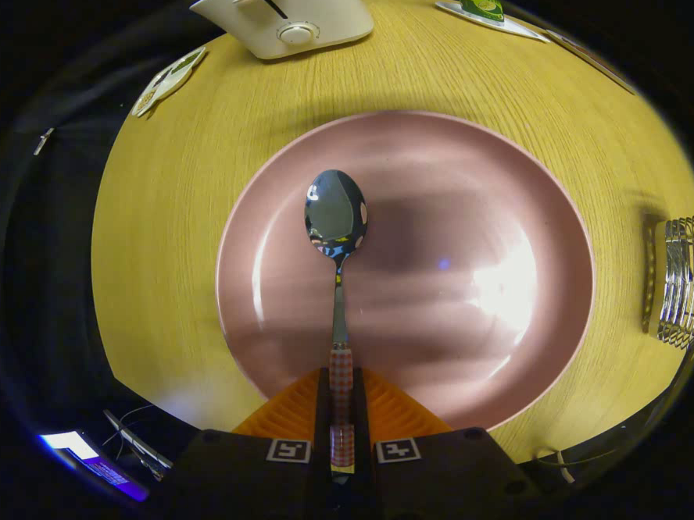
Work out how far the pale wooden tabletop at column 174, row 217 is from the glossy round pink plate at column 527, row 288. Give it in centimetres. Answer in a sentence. A string stretched from the pale wooden tabletop at column 174, row 217 to the glossy round pink plate at column 527, row 288 would measure 28 centimetres.
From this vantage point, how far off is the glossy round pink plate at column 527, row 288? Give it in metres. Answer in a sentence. The glossy round pink plate at column 527, row 288 sits 0.11 metres from the camera.
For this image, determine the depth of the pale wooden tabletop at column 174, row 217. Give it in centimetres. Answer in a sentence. The z-distance from the camera to the pale wooden tabletop at column 174, row 217 is 19 centimetres.
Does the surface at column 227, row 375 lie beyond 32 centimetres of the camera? No.
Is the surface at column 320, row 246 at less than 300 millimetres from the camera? Yes.
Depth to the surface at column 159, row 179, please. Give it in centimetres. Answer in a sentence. The camera is separated from the surface at column 159, row 179 by 21 centimetres.
